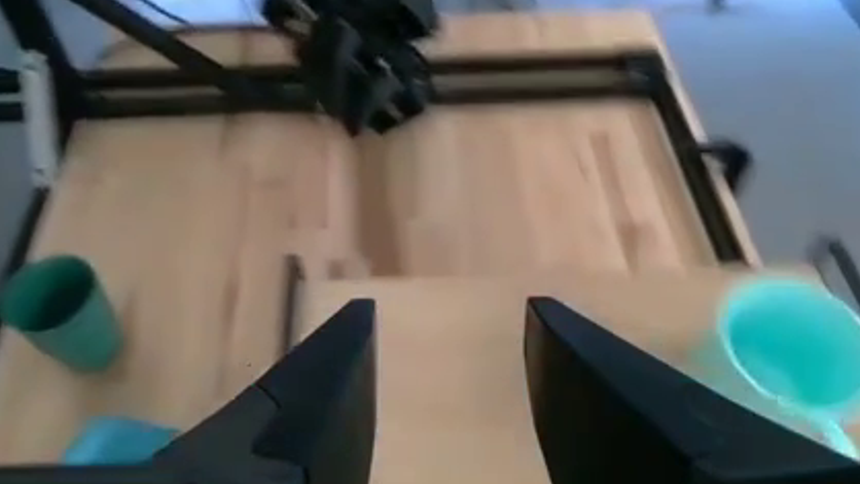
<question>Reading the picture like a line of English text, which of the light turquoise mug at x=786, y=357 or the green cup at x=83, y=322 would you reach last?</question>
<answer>The light turquoise mug.</answer>
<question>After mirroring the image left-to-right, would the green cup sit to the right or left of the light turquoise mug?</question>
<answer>Right.</answer>
